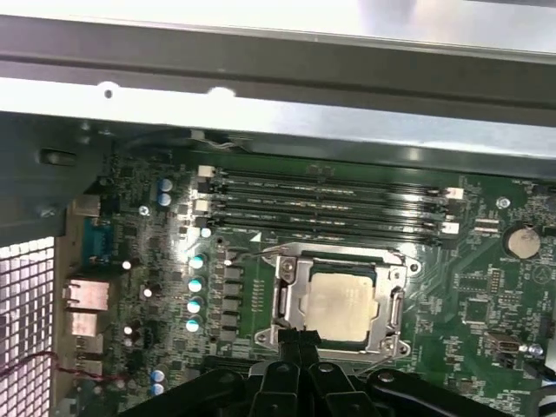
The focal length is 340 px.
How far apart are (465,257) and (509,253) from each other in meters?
0.028

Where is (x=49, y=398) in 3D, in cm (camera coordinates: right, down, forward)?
(-13.1, 10.6, 19.5)

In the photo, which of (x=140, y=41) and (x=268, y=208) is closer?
(x=140, y=41)

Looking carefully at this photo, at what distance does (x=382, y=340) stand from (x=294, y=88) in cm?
20.0

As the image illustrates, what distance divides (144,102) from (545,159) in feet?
0.279

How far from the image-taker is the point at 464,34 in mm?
234

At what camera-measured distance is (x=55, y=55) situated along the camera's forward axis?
2.74 inches

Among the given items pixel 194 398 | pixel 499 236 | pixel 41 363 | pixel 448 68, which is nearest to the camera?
pixel 448 68

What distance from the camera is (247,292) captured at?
228 millimetres

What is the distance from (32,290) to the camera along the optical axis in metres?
0.174

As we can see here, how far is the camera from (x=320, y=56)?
0.225 feet

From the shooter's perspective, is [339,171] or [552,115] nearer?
[552,115]

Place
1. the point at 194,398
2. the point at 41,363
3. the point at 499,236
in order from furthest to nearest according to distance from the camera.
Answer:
1. the point at 499,236
2. the point at 41,363
3. the point at 194,398

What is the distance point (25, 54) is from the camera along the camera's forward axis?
70mm

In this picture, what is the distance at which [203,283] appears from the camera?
0.227 metres

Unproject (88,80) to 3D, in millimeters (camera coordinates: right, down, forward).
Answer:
(-39, -27, 70)

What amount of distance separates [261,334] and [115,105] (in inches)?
7.49

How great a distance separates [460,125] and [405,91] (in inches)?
0.54

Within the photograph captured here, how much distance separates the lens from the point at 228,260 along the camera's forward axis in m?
0.224

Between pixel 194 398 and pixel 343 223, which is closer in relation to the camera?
pixel 194 398

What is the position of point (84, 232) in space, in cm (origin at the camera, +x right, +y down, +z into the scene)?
(-12.1, 1.2, 21.4)

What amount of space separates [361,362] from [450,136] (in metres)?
0.195

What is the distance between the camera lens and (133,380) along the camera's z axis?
233mm
